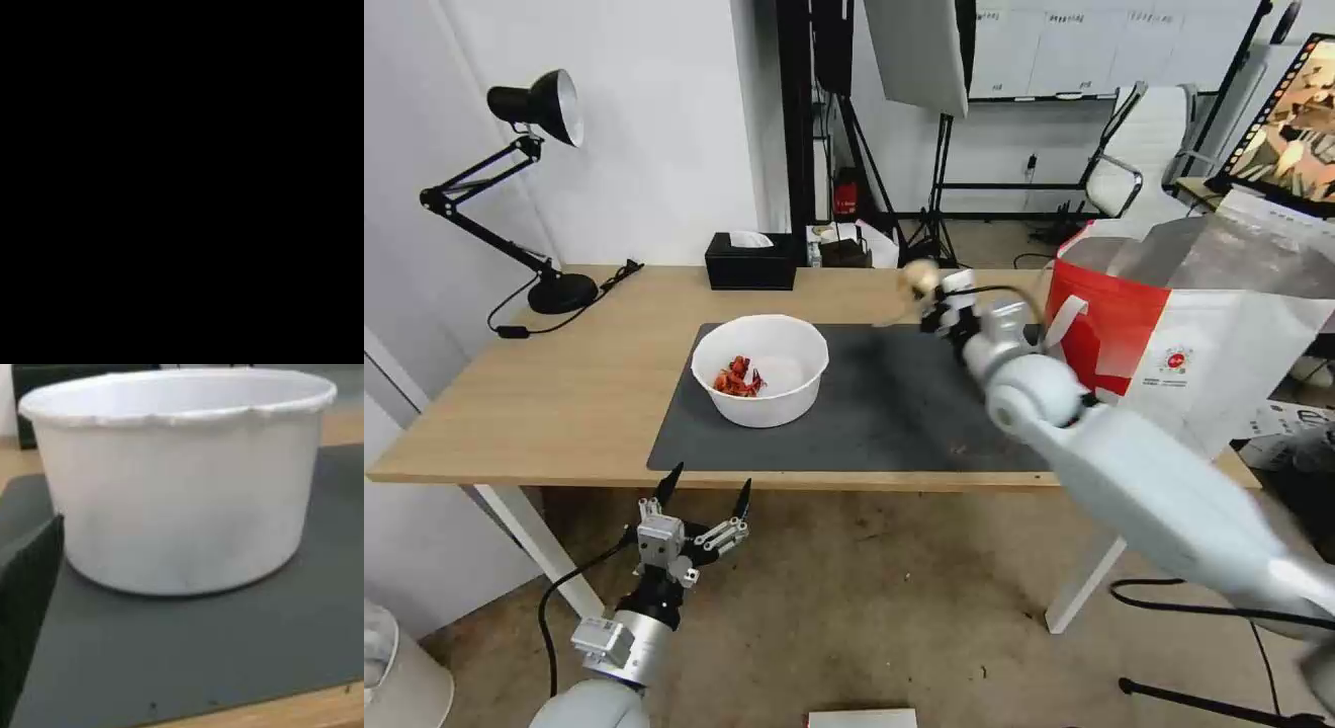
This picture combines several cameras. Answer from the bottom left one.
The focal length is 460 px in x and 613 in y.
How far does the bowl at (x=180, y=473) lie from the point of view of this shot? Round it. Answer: ~25 cm
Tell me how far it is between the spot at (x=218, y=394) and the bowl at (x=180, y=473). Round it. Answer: ~21 cm
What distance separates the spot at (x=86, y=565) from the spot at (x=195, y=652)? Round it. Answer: ~10 cm
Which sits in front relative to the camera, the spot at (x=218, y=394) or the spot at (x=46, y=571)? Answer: the spot at (x=46, y=571)
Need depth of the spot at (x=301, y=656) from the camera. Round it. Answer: ~24 cm
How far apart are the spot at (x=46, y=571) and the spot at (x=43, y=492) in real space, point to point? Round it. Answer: ~40 cm
